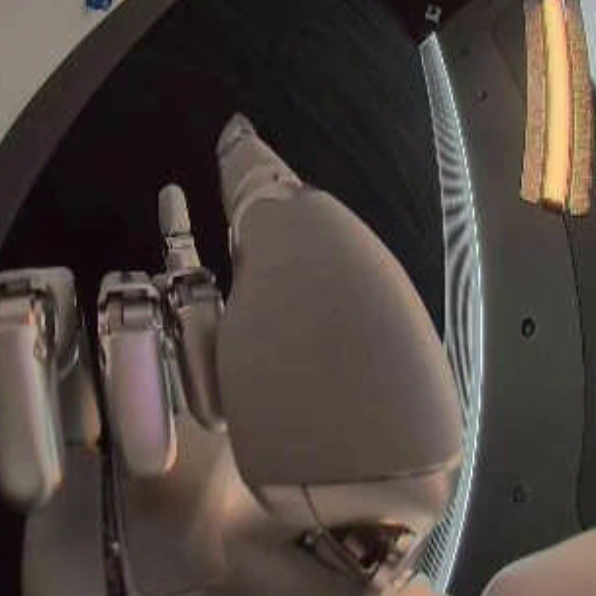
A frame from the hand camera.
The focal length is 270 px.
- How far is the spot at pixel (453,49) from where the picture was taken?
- Roughly 1764 mm.
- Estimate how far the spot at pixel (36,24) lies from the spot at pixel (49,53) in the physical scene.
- Roughly 42 mm.
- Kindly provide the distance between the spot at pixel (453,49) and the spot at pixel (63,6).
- Roughly 2793 mm.
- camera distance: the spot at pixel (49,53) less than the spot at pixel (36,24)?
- No.
